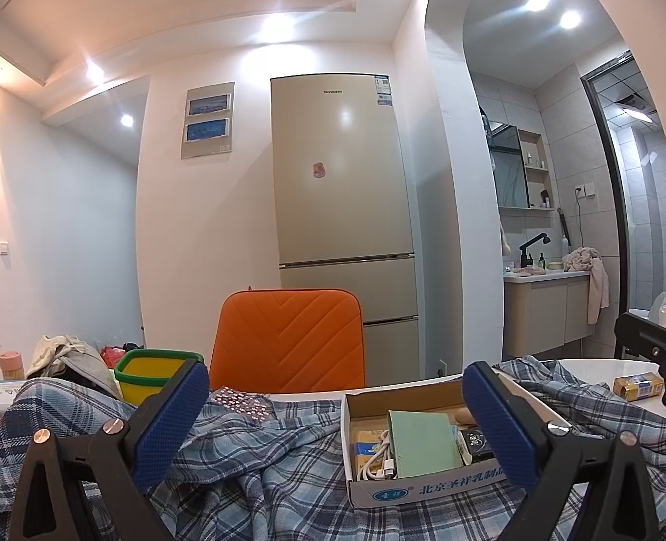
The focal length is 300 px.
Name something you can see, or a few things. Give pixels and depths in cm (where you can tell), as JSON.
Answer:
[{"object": "orange chair", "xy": [288, 340], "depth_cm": 60.7}, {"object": "blue plaid shirt", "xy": [257, 482], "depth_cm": 23.1}, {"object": "white table", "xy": [595, 370]}, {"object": "beige refrigerator", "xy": [342, 203], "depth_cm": 113.4}, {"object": "white cable", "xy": [389, 473]}]

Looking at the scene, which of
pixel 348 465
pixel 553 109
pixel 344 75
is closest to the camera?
pixel 348 465

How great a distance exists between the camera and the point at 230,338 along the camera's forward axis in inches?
25.55

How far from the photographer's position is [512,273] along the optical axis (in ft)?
4.90

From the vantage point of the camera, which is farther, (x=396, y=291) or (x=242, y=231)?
(x=242, y=231)

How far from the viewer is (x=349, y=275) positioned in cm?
113.7

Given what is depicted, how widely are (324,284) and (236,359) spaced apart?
0.55 m

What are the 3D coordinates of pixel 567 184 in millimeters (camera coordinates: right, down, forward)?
(1744, -651, 1671)

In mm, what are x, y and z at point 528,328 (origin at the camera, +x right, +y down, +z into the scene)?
(1005, 296, 1298)

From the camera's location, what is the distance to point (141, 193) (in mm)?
1541

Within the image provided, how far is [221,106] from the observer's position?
157.0 cm

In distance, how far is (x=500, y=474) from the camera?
0.21 metres

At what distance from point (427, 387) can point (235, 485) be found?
0.939 feet

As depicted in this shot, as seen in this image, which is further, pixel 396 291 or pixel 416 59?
pixel 416 59

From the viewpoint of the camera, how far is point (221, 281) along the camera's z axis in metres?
1.60

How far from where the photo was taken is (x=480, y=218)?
1.27m

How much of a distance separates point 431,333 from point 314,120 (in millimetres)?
1262

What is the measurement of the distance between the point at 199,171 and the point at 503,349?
6.520ft
